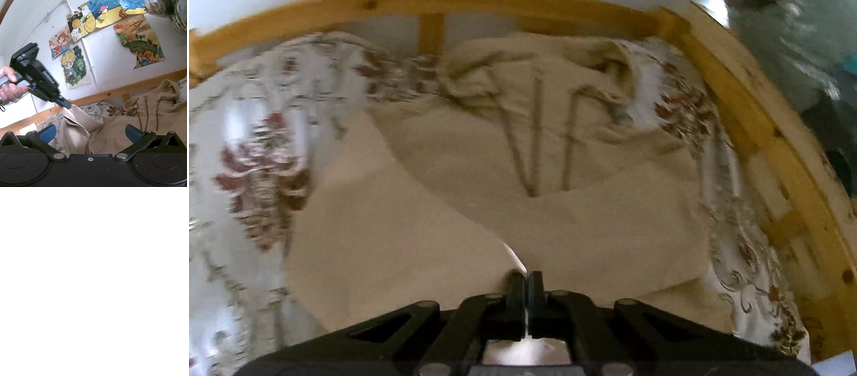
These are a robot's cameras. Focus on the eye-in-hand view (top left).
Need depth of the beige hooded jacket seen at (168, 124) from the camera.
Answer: 33.0 centimeters.
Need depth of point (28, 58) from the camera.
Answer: 20.1 centimeters.
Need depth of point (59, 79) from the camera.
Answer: 104.3 centimeters.
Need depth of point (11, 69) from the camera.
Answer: 19.5 centimeters.
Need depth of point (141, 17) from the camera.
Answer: 58.1 centimeters.
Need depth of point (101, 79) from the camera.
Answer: 83.3 centimeters.
